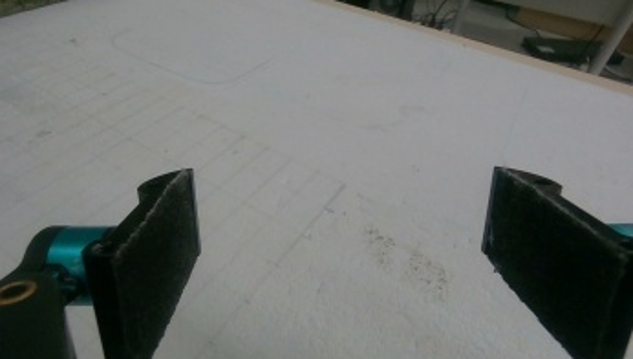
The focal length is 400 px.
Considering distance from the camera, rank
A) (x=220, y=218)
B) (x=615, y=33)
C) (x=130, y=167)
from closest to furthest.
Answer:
(x=220, y=218), (x=130, y=167), (x=615, y=33)

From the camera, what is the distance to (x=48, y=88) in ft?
0.95

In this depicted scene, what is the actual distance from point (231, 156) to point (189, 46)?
165mm

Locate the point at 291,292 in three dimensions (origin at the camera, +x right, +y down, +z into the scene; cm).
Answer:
(-1.2, 5.3, 18.6)

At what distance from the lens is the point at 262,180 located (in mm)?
240

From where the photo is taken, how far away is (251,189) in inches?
9.16

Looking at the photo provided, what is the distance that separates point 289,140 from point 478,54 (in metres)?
0.24

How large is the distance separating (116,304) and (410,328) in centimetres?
14.7

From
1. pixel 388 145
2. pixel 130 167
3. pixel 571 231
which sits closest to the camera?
pixel 571 231

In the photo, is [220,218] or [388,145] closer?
[220,218]

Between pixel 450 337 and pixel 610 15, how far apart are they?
6.234ft

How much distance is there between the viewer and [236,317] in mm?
174

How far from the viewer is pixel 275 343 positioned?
0.17 meters

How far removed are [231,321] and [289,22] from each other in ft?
1.11

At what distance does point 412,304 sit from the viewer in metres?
0.19

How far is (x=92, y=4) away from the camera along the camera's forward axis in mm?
417

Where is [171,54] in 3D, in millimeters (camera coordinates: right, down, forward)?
(-130, -112, 348)

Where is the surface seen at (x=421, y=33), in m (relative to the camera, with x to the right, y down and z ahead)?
(0.113, -0.157, 0.431)

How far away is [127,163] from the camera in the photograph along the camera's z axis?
239 mm

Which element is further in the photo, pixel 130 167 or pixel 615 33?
pixel 615 33

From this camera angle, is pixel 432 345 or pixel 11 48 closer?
pixel 432 345

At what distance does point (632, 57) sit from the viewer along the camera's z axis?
211.0 centimetres
